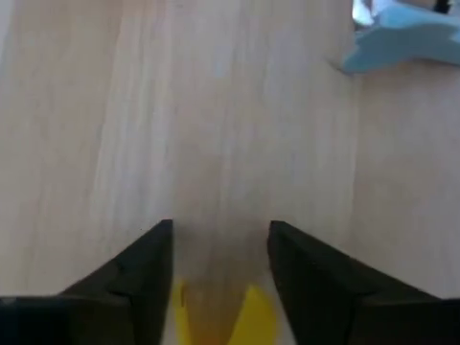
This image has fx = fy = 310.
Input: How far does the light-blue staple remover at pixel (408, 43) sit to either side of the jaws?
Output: The left/right gap between the gripper fingers and the light-blue staple remover at pixel (408, 43) measures 5.7 centimeters to the right.
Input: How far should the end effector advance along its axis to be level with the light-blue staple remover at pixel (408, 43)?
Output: The along-axis distance from the fingertips to the light-blue staple remover at pixel (408, 43) works out to 0.7 centimeters.
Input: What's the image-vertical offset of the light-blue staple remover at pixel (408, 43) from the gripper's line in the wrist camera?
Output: Relative to where the jaws point in the wrist view, the light-blue staple remover at pixel (408, 43) is 6.1 centimeters up.
